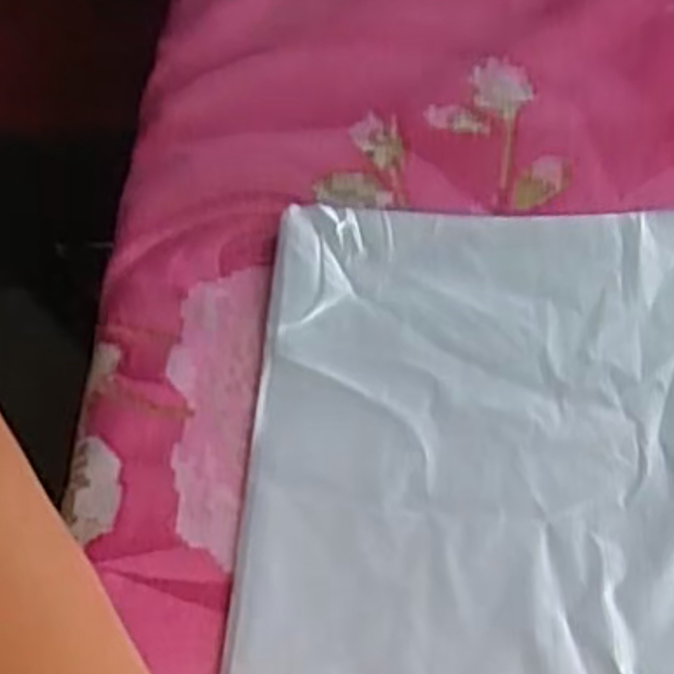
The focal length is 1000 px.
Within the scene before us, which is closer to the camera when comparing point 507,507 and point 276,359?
point 507,507

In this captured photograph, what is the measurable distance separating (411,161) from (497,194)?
1.48 inches

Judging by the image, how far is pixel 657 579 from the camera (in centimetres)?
30.4

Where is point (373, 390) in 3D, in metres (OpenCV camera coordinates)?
(0.013, 0.019, 0.356)

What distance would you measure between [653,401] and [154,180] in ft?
0.741

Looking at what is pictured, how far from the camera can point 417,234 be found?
0.396 m

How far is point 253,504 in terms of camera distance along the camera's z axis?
341 millimetres

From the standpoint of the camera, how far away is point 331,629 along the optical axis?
12.14 inches

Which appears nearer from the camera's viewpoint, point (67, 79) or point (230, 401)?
point (230, 401)

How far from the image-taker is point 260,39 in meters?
0.480

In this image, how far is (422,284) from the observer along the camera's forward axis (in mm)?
385

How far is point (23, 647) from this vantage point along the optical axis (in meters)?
0.242

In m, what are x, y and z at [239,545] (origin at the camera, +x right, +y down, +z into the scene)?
(-0.032, 0.069, 0.333)

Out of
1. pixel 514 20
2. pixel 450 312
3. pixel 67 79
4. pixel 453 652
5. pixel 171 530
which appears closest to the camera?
pixel 453 652

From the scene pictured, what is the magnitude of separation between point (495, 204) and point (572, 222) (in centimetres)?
3.4

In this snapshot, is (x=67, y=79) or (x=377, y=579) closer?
(x=377, y=579)

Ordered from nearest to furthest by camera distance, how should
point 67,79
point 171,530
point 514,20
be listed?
point 171,530
point 514,20
point 67,79

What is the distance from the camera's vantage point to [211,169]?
17.11 inches

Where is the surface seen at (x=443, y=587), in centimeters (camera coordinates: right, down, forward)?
(3.4, 8.0, 31.3)

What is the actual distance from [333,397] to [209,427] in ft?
0.149

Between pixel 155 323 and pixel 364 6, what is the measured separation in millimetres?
190

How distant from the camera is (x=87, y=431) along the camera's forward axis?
370 mm

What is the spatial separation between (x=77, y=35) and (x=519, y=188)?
0.579 m
